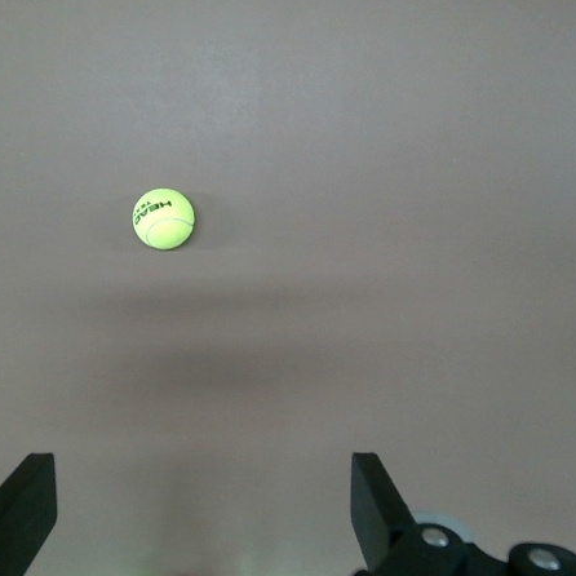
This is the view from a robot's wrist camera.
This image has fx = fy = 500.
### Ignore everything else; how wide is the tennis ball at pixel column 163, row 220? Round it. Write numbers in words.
Seven centimetres.

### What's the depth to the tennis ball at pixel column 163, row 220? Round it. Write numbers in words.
Fifty-two centimetres.

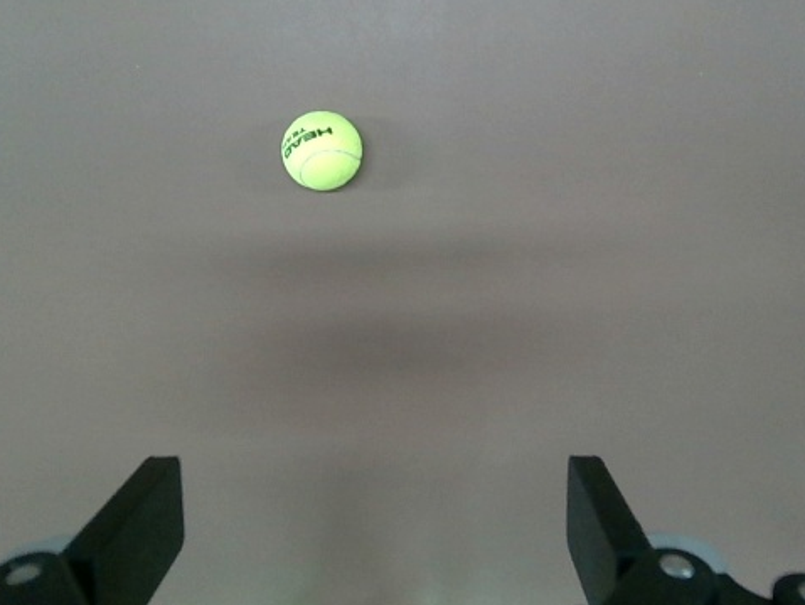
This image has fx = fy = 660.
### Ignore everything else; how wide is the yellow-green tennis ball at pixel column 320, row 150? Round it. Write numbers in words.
Seven centimetres.

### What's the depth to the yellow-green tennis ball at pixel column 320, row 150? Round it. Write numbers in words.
Fifty-two centimetres.

